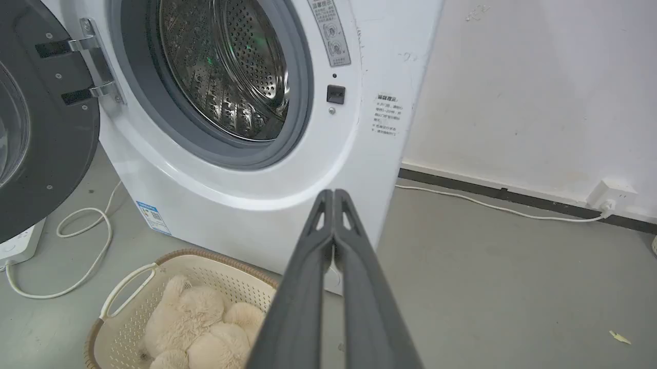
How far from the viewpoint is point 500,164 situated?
81.0 centimetres

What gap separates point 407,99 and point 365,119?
5.2 cm

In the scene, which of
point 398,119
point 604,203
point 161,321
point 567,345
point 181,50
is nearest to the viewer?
point 398,119

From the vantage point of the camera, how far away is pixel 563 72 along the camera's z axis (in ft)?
2.050

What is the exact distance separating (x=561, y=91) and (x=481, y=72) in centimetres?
21.6

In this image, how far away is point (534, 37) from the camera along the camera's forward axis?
0.607 meters

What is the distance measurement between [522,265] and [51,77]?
1.085 meters

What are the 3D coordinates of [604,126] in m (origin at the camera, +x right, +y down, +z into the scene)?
(0.776, -0.154, 0.661)

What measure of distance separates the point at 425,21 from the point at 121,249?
0.867 meters

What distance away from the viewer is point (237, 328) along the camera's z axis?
457 mm

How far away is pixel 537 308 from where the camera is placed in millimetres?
588

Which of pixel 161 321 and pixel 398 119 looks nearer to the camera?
pixel 398 119

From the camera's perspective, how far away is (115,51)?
389mm

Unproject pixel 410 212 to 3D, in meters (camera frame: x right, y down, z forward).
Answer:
(0.273, 0.101, 0.820)

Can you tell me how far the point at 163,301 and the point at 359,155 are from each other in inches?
17.51

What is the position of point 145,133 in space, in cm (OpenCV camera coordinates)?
(-35.5, -9.5, 48.5)

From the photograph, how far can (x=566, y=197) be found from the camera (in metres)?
0.796

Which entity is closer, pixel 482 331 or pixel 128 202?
pixel 482 331

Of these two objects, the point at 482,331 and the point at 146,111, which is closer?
the point at 146,111

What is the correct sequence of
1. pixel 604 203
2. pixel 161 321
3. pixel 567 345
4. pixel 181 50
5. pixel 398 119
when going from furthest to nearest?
pixel 604 203, pixel 567 345, pixel 181 50, pixel 161 321, pixel 398 119

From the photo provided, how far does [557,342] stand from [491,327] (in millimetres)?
147

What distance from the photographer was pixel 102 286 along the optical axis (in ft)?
1.958

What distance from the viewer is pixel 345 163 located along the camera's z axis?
348 mm
